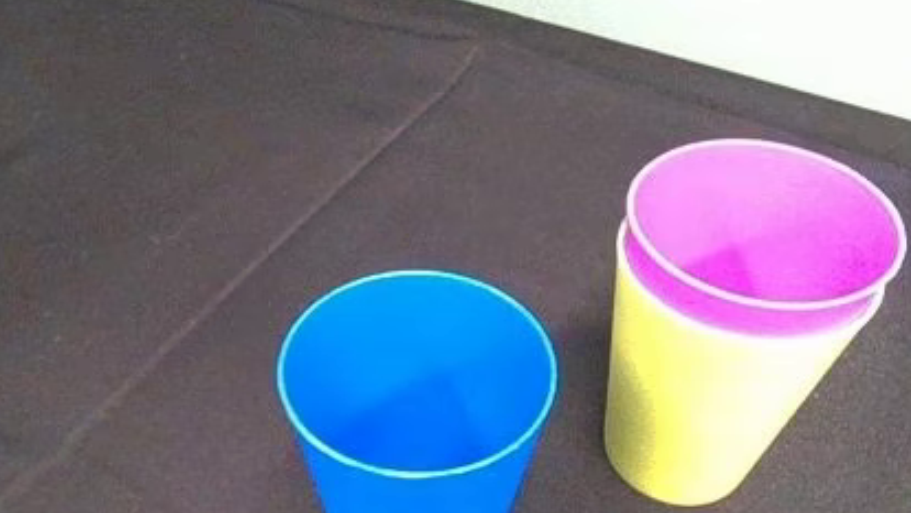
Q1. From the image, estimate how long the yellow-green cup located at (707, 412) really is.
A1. 9.8 cm

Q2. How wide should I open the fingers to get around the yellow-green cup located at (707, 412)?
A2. 6.3 cm

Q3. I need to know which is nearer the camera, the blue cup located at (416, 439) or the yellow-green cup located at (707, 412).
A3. the yellow-green cup

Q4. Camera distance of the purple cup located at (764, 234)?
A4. 24.1 cm

